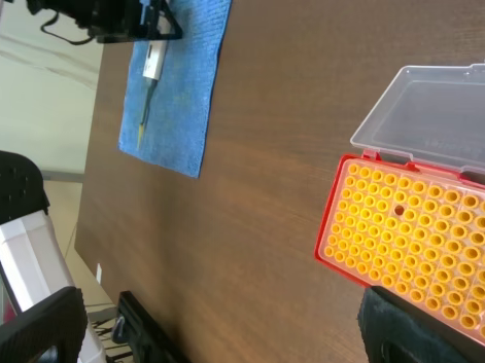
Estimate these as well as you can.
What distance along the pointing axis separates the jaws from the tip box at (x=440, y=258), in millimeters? Looking down the gripper's axis, the fingertips are behind the tip box at (x=440, y=258) by 84 millimeters.
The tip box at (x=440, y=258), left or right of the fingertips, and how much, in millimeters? Measured sideways from the fingers, the position of the tip box at (x=440, y=258) is 127 millimeters to the right.
